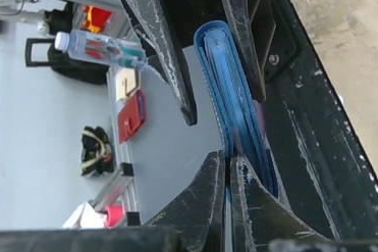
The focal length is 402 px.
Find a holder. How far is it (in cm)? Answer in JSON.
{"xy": [234, 89], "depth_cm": 15.0}
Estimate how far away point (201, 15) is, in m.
0.228
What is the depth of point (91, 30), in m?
1.262
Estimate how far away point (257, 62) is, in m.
0.177
